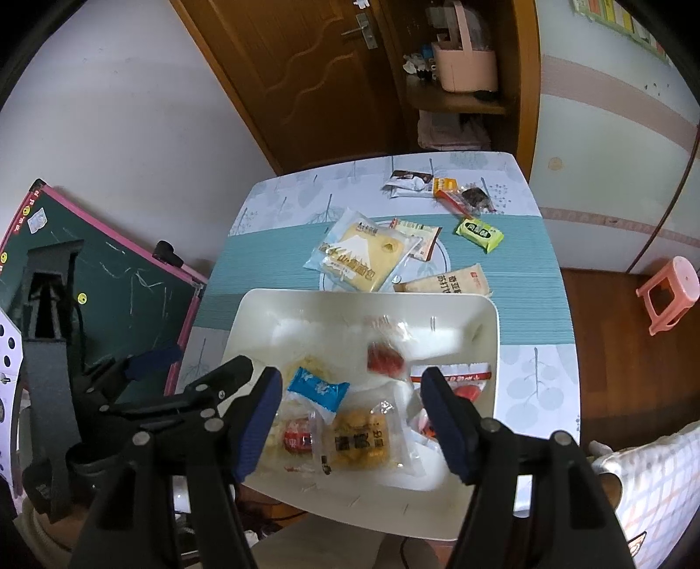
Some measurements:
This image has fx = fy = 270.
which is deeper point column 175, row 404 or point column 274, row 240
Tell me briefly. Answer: Point column 274, row 240 is the more distant one.
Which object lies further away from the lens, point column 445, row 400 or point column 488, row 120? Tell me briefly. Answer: The more distant is point column 488, row 120.
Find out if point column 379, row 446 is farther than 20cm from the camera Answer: yep
